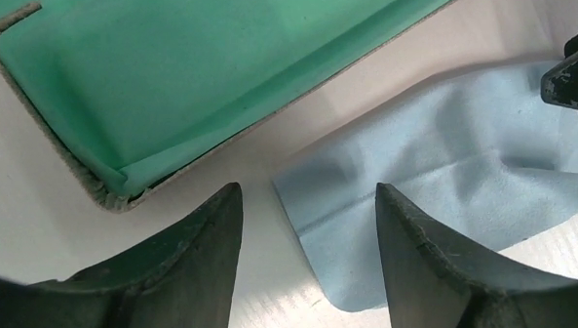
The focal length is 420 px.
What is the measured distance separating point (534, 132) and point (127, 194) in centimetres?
16.2

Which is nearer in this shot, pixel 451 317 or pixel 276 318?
pixel 451 317

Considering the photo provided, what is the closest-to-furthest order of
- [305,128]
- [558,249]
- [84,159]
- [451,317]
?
[451,317] → [84,159] → [305,128] → [558,249]

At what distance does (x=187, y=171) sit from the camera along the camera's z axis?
0.500 ft

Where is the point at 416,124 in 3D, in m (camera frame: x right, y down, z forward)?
(0.051, -0.016, 0.163)

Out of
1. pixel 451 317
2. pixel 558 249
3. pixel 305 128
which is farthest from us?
pixel 558 249

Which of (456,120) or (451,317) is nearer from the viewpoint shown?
(451,317)

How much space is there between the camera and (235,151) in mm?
155

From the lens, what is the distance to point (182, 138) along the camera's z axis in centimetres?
14.7

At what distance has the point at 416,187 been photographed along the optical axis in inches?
6.30

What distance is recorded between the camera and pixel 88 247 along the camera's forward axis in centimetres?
15.0

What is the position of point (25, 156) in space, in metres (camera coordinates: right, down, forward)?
(-0.087, -0.003, 0.144)

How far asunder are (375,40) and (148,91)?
0.081m

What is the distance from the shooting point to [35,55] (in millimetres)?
133

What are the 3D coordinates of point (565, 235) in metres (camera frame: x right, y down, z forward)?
(0.124, 0.032, 0.181)

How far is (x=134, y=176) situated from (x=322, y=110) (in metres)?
0.070

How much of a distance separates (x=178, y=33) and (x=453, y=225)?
12.2cm

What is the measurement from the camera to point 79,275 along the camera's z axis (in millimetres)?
76

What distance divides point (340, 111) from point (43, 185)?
0.106m

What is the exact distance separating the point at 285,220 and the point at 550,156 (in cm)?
11.8

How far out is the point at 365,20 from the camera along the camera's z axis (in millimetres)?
155

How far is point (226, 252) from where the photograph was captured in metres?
0.120

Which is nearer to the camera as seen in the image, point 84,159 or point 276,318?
point 84,159
